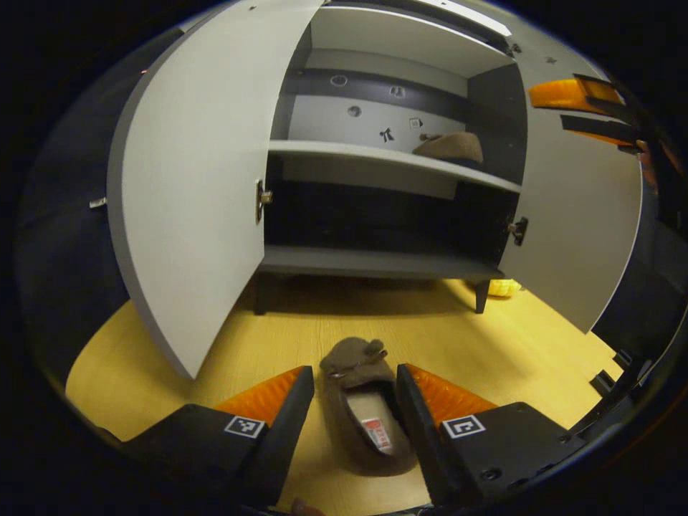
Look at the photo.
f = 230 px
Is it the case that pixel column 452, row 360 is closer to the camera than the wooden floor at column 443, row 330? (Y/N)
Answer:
Y
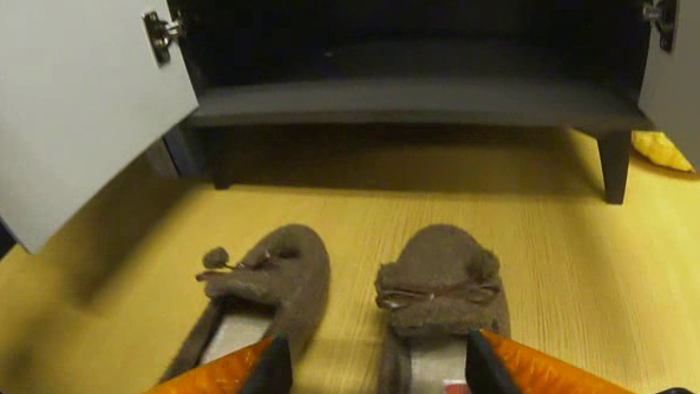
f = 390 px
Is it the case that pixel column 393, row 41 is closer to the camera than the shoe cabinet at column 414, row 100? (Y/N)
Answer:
N
